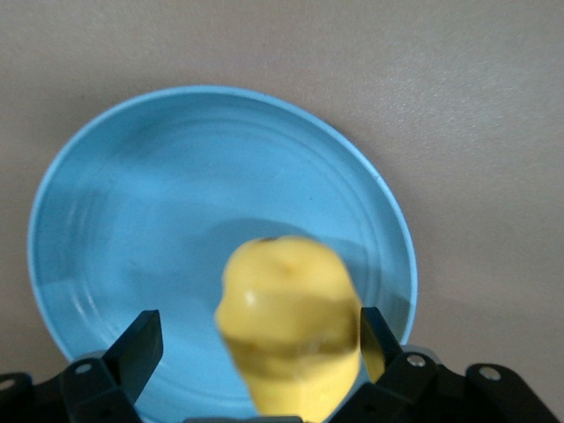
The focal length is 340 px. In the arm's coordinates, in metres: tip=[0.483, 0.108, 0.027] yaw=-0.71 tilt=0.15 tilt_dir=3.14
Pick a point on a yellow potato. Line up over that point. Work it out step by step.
Yellow potato: at (288, 312)
Where the gripper would land: (261, 337)
Gap right in the image ~ 0.014 m
Gap up in the image ~ 0.017 m
Image right, in the arm's axes = (cos(yaw), sin(yaw)) = (cos(-0.71), sin(-0.71)) = (0.758, -0.652)
Image up, in the arm's axes = (-sin(yaw), cos(yaw)) = (0.652, 0.758)
Move = gap right * image right + gap up * image up = 0.014 * (0.758, -0.652) + 0.017 * (0.652, 0.758) = (0.022, 0.004) m
Target = tip + move = (0.483, 0.108) + (0.022, 0.004) = (0.505, 0.112) m
Length of the move = sqrt(0.022**2 + 0.004**2) = 0.022 m
Lined up before moving (within 0.02 m)? 0.022 >= 0.02, so no
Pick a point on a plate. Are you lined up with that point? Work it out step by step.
Plate: at (182, 174)
Where the gripper would land: (261, 337)
Gap right in the image ~ -0.043 m
Gap up in the image ~ 0.076 m
Image right, in the arm's axes = (cos(yaw), sin(yaw)) = (cos(-0.71), sin(-0.71)) = (0.758, -0.652)
Image up, in the arm's axes = (-sin(yaw), cos(yaw)) = (0.652, 0.758)
Move = gap right * image right + gap up * image up = -0.043 * (0.758, -0.652) + 0.076 * (0.652, 0.758) = (0.017, 0.086) m
Target = tip + move = (0.483, 0.108) + (0.017, 0.086) = (0.500, 0.194) m
Length of the move = sqrt(0.017**2 + 0.086**2) = 0.088 m
Lined up (within 0.02 m)? 0.088 >= 0.02, so no
